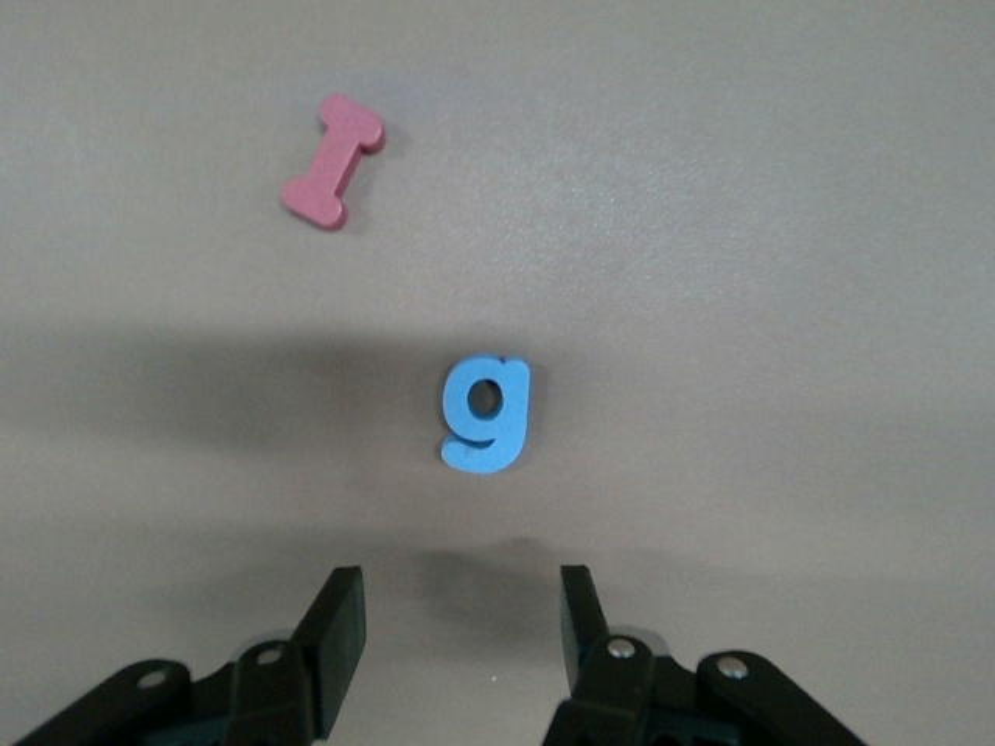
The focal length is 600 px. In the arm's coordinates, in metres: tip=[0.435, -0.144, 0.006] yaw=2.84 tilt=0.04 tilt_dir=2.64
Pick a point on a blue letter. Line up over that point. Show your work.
Blue letter: at (485, 442)
Going straight down, the gripper lands at: (462, 572)
Error right in the picture ≈ 0.007 m
Error up in the picture ≈ 0.041 m
Picture right, in the arm's axes = (cos(yaw), sin(yaw)) = (cos(2.84), sin(2.84)) = (-0.955, 0.297)
Picture up, in the arm's axes = (-sin(yaw), cos(yaw)) = (-0.297, -0.955)
Move = error right × picture right + error up × picture up = 0.007 × (-0.955, 0.297) + 0.041 × (-0.297, -0.955) = (-0.019, -0.037) m
New position = tip + move = (0.435, -0.144) + (-0.019, -0.037) = (0.416, -0.181) m
Length of the move = √((-0.019)² + (-0.037)²) = 0.042 m
Already lined up (within 0.02 m)? 0.042 ≥ 0.02, so no
